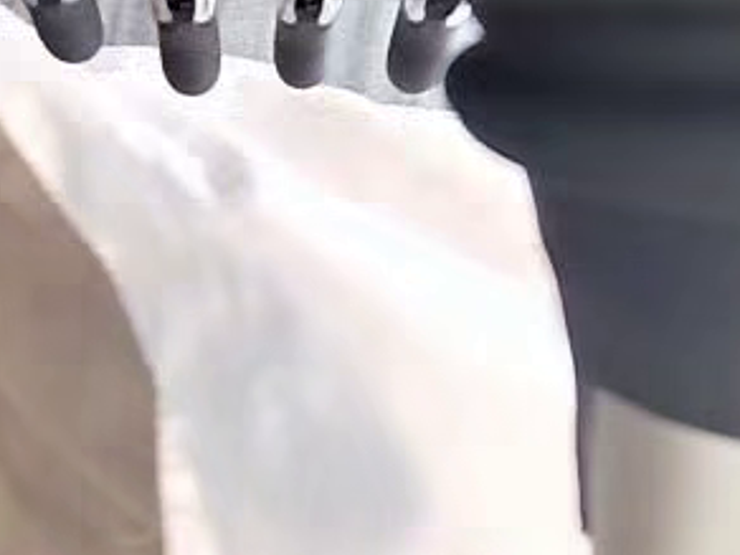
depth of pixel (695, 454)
~69 mm

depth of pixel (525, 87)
~62 mm

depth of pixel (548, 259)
~72 mm

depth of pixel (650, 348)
~67 mm

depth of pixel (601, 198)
~62 mm

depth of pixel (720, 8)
~52 mm

